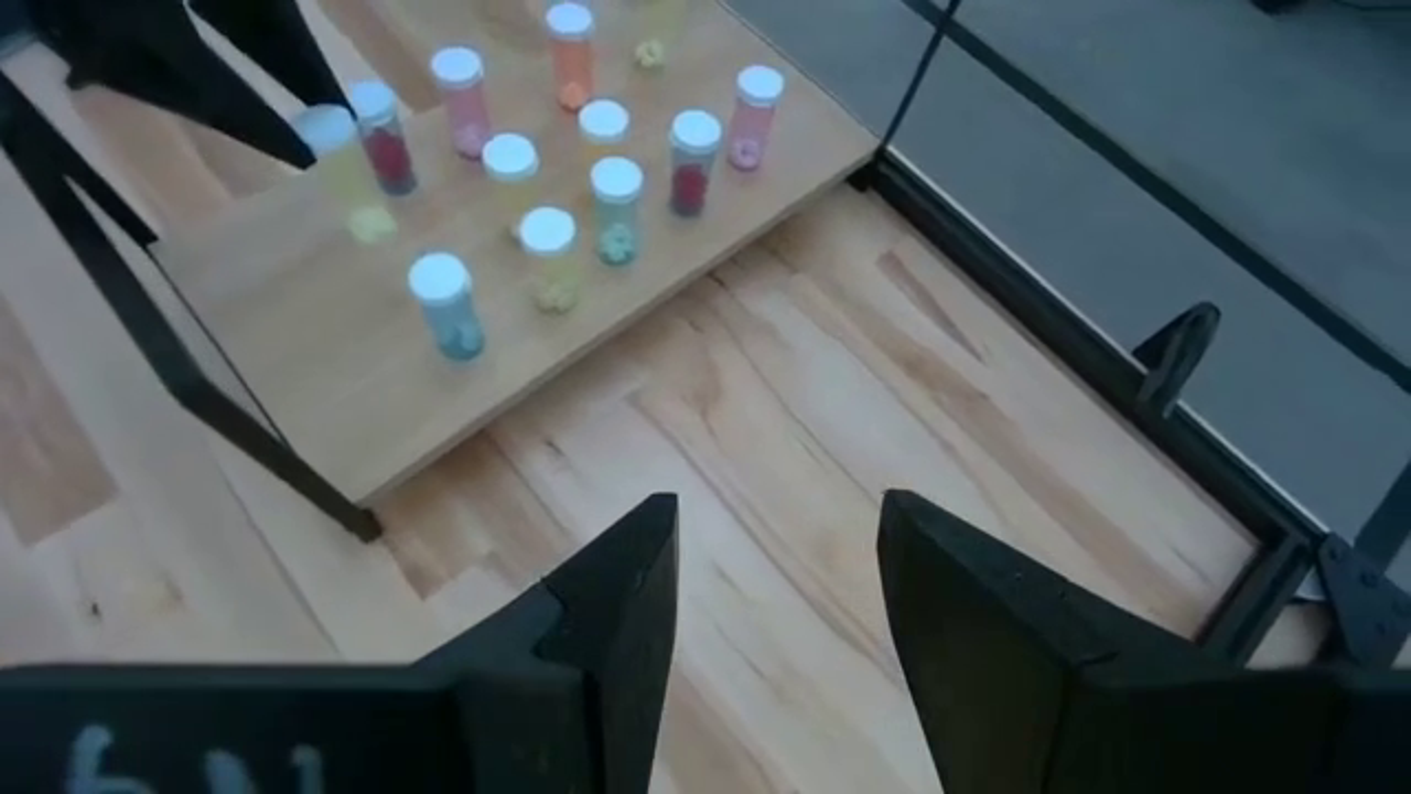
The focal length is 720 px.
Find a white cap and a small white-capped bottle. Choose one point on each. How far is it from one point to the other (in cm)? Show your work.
White cap: at (545, 228), depth ~ 34.9 cm
Small white-capped bottle: at (437, 276), depth ~ 32.9 cm
Gap across the image ~ 5.3 cm
Depth gap = 34.9 - 32.9 = 2.0 cm
Straight-line distance = sqrt(gap across the image**2 + depth gap**2) = sqrt(5.3**2 + 2.0**2) = 5.7 cm
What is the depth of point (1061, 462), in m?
0.457
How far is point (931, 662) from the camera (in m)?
0.084
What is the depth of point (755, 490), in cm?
41.9
